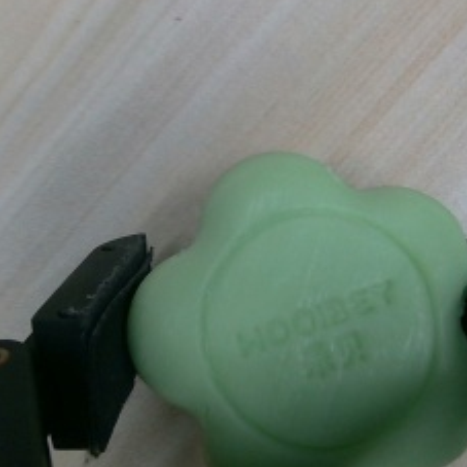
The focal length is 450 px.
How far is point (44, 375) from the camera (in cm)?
6.8
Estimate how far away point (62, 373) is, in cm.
6.7
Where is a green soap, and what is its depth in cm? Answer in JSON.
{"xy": [297, 338], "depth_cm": 7.2}
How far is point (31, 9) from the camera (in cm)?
11.2
